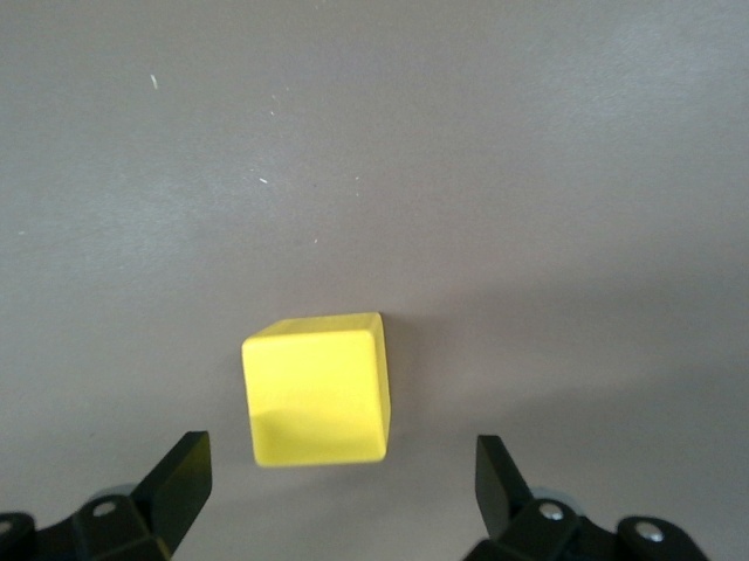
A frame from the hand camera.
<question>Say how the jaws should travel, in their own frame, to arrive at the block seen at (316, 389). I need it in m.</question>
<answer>0.011 left; 0.020 up; 0.003 forward</answer>
